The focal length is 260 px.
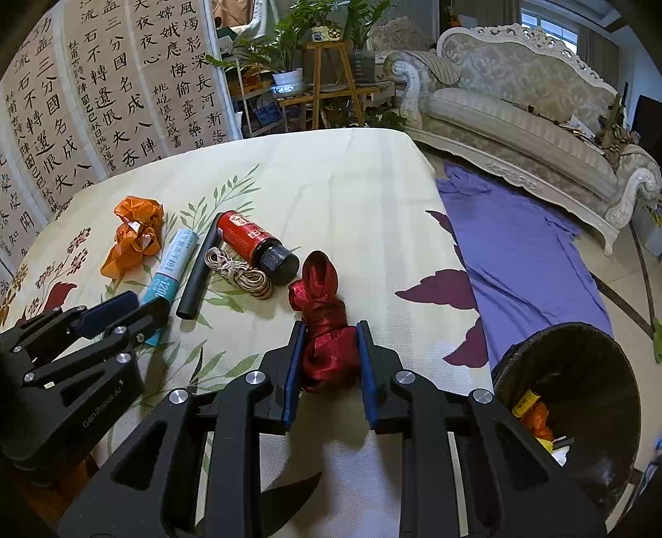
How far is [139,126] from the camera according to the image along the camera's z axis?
2.185ft

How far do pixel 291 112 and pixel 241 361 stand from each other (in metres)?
1.63

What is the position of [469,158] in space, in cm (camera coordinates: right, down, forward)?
(82.1, -64.9, 126.8)

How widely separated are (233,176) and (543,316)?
42.24 inches

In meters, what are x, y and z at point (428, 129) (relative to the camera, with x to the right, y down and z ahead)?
(0.600, -0.855, 1.341)

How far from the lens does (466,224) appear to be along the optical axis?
1.05m

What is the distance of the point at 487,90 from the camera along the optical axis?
1.27m

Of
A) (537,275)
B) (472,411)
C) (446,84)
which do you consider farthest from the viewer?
(446,84)

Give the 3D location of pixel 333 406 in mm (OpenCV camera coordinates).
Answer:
(0, 63, 104)

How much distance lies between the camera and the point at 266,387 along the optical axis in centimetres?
7.3

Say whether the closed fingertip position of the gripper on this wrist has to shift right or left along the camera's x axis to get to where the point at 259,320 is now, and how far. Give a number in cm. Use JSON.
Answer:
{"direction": "left", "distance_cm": 4.2}

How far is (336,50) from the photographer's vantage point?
3.032ft

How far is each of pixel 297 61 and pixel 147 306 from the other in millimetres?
1411

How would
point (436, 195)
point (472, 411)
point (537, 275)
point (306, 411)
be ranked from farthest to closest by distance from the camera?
point (537, 275) → point (436, 195) → point (306, 411) → point (472, 411)

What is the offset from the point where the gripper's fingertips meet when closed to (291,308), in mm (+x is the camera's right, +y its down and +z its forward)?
(-24, -14, 11)

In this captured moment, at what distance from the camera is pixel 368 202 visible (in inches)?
7.63

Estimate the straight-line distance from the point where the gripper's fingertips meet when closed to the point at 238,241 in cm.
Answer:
8.3

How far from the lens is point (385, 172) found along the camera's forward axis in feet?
0.73

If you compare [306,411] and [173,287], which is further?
[173,287]

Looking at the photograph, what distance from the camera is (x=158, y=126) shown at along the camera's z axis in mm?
730

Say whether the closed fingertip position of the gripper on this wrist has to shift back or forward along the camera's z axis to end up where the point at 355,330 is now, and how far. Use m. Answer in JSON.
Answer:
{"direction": "back", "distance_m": 0.020}

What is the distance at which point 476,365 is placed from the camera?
0.349 ft

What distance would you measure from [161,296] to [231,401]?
0.11m

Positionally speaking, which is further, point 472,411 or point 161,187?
point 161,187

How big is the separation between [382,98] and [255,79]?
1533 mm

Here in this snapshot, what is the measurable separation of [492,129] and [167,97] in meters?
1.56

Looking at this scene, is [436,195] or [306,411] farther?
[436,195]
